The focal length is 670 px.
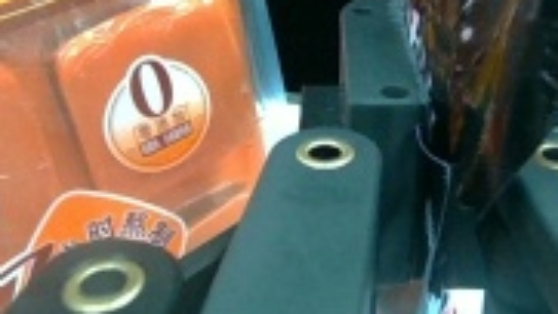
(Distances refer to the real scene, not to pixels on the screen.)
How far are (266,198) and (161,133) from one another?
0.15m

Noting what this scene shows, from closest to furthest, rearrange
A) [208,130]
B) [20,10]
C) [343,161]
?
[343,161]
[20,10]
[208,130]

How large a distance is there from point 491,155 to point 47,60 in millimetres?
148

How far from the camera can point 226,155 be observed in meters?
0.24

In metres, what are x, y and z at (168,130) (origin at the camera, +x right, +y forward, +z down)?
(-0.034, 0.217, -0.009)

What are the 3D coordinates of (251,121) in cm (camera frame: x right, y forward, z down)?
(-0.9, 24.1, -1.3)

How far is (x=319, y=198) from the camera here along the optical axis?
0.238ft

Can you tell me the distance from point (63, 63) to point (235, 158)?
0.232ft

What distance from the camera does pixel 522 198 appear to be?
0.07 metres

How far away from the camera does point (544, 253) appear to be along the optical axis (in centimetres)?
6.8

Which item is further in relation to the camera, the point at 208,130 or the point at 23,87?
the point at 208,130

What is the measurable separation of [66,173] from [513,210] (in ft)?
0.50

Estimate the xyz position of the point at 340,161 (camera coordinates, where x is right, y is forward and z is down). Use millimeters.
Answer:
(7, 78, 0)

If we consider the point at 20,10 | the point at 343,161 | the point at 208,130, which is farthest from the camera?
the point at 208,130

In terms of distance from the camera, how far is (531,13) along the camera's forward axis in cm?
6.4

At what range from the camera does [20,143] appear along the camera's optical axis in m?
0.19

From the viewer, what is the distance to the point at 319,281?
6.2cm

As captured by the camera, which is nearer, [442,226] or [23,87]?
[442,226]

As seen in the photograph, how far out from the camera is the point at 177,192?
22.7 centimetres

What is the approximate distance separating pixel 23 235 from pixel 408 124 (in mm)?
146

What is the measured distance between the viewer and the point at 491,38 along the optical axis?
0.07 meters

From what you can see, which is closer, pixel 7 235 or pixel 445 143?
pixel 445 143
